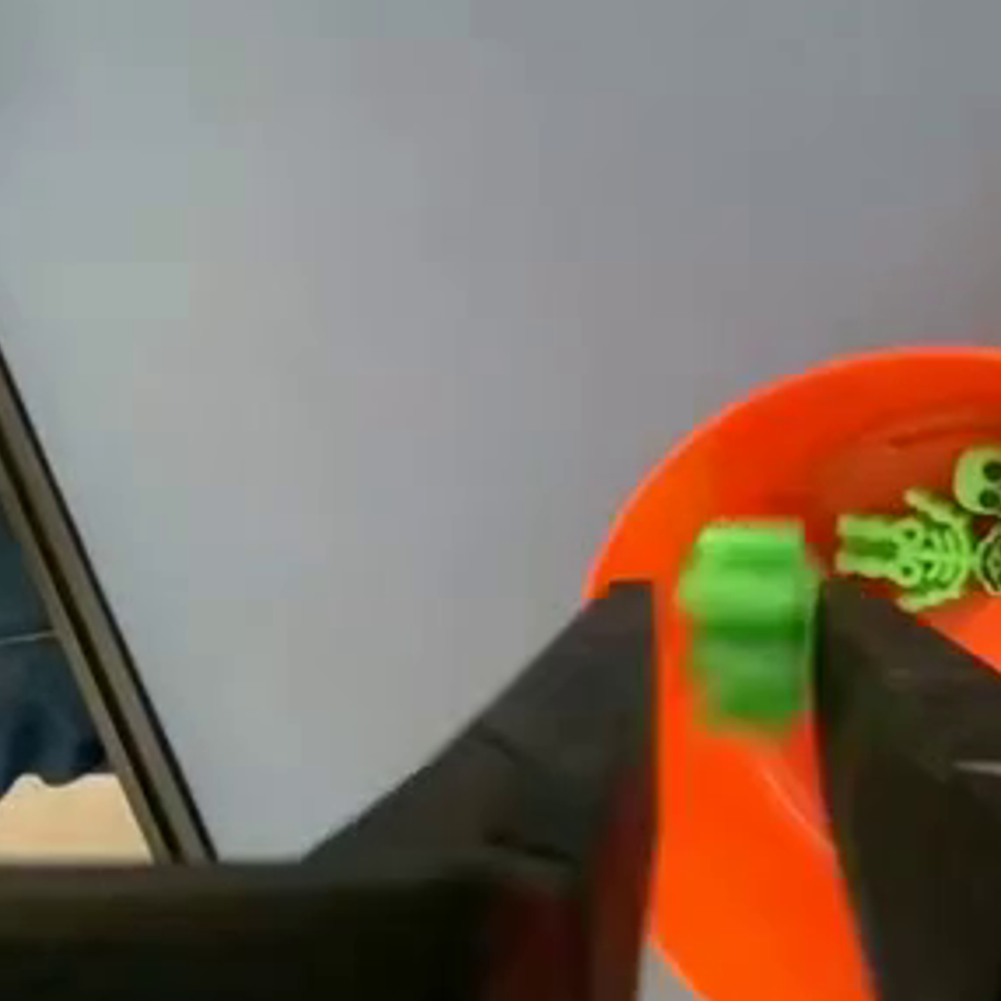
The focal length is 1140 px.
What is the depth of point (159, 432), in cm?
27.7
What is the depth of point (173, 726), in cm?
29.1
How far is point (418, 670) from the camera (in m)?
0.25
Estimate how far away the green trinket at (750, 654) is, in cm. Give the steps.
Real span ≈ 2.2 cm
Endpoints: (750, 519), (750, 733)
Span in the image = 733 - 519 = 214 px
Distance from the camera = focal length * real span / span in the image = 1140 * 2.2 / 214 = 11.7 cm
